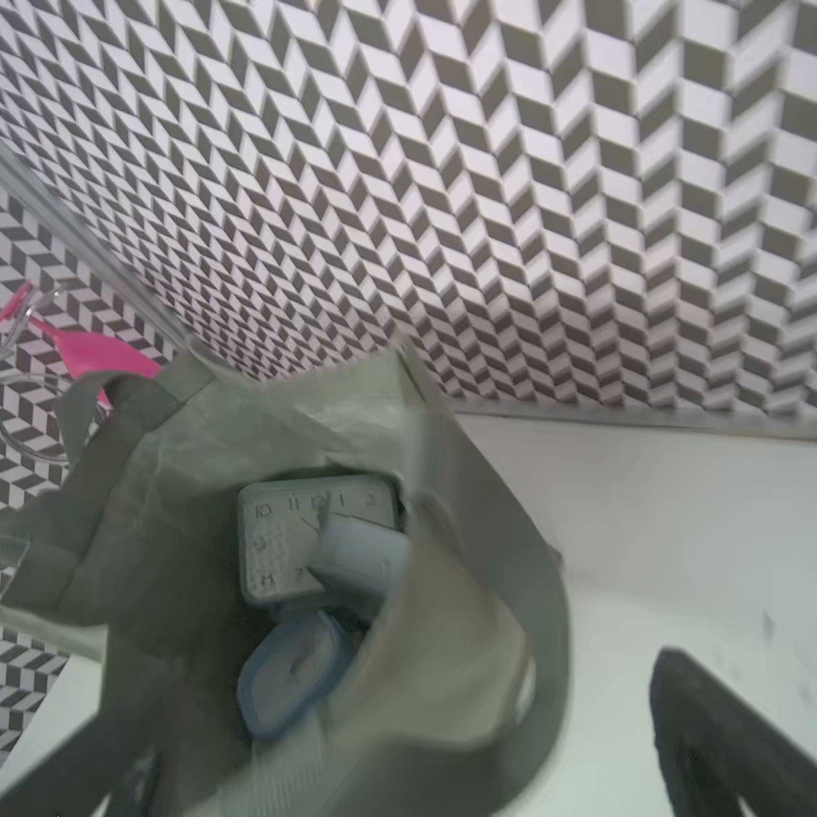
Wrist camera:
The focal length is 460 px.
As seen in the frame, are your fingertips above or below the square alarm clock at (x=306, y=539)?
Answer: The fingertips appear below the square alarm clock at (x=306, y=539) in the frame.
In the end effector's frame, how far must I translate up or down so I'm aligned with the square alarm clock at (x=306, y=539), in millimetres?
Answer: It's 156 mm down in the gripper's frame.
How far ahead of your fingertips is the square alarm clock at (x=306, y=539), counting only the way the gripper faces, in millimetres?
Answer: Around 223 mm forward.
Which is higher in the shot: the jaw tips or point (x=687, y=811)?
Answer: In the shot, the jaw tips appear higher than point (x=687, y=811).
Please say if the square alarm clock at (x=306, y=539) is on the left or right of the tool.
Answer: Left, no doubt.
